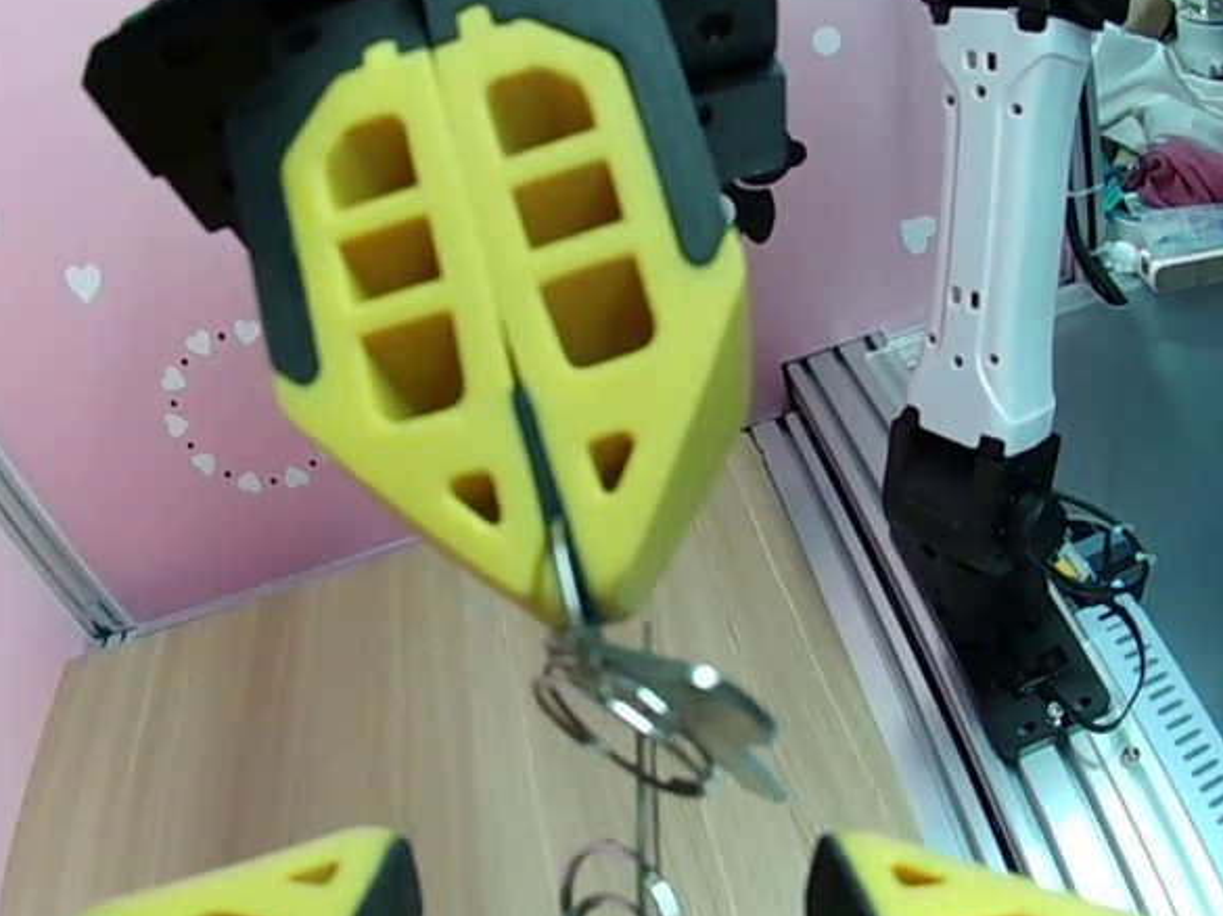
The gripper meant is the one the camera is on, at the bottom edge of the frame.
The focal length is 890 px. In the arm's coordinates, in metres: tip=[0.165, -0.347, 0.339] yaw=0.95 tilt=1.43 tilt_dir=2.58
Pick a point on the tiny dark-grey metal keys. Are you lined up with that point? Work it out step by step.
Tiny dark-grey metal keys: pixel (732, 737)
Spot straight below the gripper: below the image
Offset right in the image ≈ 0.014 m
Offset up in the image ≈ 0.009 m
Image right, in the arm's axes = (cos(yaw), sin(yaw)) = (cos(0.95), sin(0.95)) = (0.582, 0.813)
Image up, in the arm's axes = (-sin(yaw), cos(yaw)) = (-0.813, 0.582)
Move = offset right × image right + offset up × image up = 0.014 × (0.582, 0.813) + 0.009 × (-0.813, 0.582) = (0.001, 0.017) m
New position = tip + move = (0.165, -0.347) + (0.001, 0.017) = (0.166, -0.330) m
Length of the move = √(0.001² + 0.017²) = 0.017 m
Lined up (within 0.02 m)? 0.017 < 0.02, so yes
